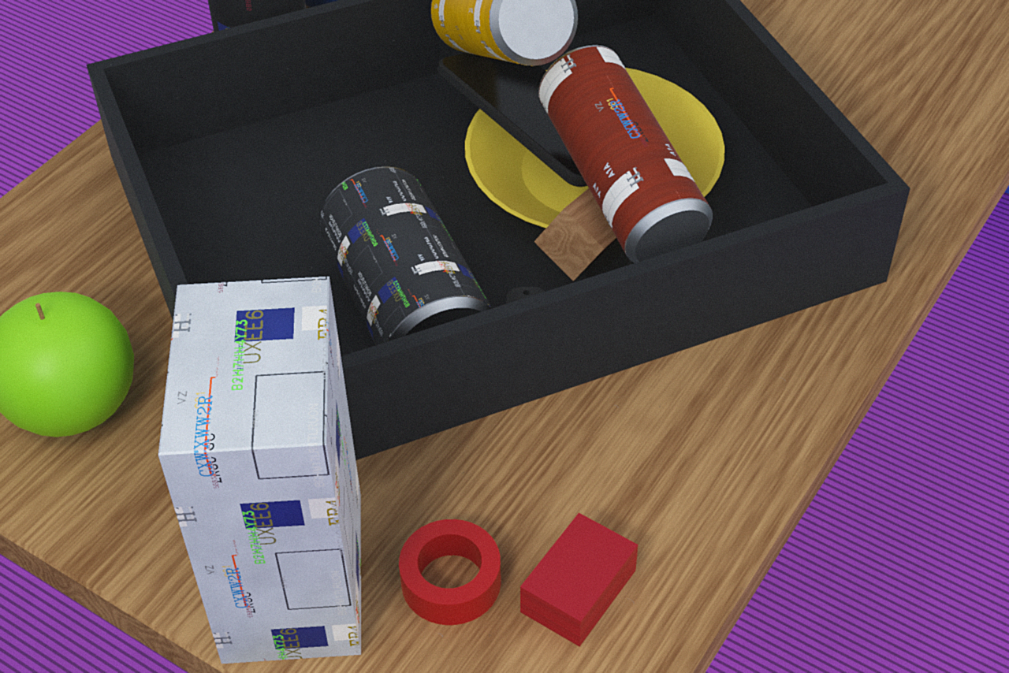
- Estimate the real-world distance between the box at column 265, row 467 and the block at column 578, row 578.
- 7 inches
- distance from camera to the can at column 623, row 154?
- 33 inches
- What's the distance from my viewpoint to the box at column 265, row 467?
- 24 inches
